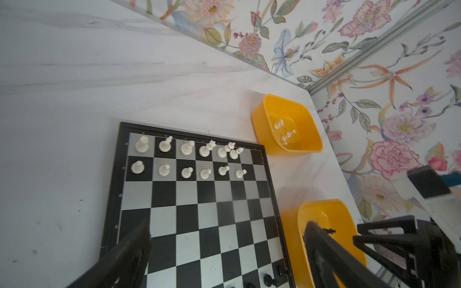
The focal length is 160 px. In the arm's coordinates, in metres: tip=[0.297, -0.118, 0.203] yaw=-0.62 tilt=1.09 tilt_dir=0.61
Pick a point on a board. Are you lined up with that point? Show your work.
Board: pixel (213, 219)
Going straight down, the gripper lands at: (157, 237)
Error right in the picture ≈ 0.087 m
Error up in the picture ≈ 0.025 m
Picture right, in the arm's axes = (cos(yaw), sin(yaw)) = (cos(-0.62), sin(-0.62)) = (0.814, -0.581)
Picture up, in the arm's axes = (-sin(yaw), cos(yaw)) = (0.581, 0.814)
Move = error right × picture right + error up × picture up = 0.087 × (0.814, -0.581) + 0.025 × (0.581, 0.814) = (0.085, -0.030) m
Target = tip + move = (0.297, -0.118) + (0.085, -0.030) = (0.382, -0.148) m
Length of the move = √(0.085² + (-0.030)²) = 0.090 m
Lined up (within 0.02 m)? 0.090 ≥ 0.02, so no
